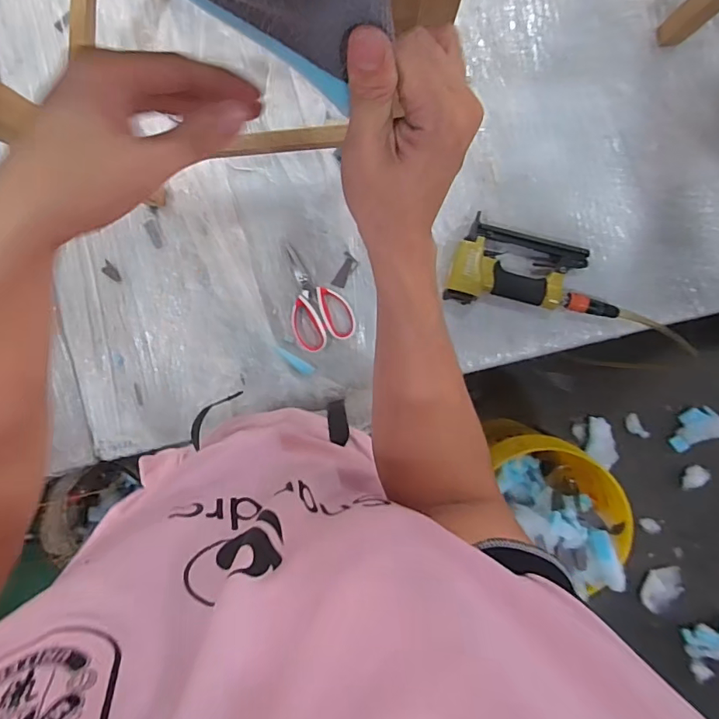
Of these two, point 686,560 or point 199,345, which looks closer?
point 199,345

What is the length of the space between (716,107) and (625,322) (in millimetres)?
350

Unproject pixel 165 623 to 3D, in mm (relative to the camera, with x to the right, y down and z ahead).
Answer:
(-92, 120, 235)

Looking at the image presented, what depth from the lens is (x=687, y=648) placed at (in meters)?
1.50

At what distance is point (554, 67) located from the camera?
749 mm

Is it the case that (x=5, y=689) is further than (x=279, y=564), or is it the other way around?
(x=279, y=564)

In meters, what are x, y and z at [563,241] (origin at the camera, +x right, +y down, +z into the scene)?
(0.312, -0.189, 0.775)

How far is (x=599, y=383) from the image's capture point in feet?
4.58

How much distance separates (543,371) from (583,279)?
63.6 cm

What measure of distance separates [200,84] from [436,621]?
282 mm

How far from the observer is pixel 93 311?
790 millimetres

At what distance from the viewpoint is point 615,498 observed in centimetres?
111.7

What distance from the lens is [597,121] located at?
0.76m

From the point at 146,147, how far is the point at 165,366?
63.4 cm

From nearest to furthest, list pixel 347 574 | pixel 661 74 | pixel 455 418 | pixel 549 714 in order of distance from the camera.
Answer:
pixel 549 714 < pixel 347 574 < pixel 455 418 < pixel 661 74

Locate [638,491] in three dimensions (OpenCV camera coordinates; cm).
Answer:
(75.4, 34.4, 147.7)

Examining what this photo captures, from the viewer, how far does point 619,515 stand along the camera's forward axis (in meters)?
1.11

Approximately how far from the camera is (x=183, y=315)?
30.79 inches

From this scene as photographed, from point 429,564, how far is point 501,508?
4.41 inches

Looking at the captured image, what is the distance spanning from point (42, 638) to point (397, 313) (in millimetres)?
249

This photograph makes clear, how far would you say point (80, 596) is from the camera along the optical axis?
0.25 m

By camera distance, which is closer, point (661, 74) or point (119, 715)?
point (119, 715)

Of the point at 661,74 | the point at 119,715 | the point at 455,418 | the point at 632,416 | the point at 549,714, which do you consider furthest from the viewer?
the point at 632,416
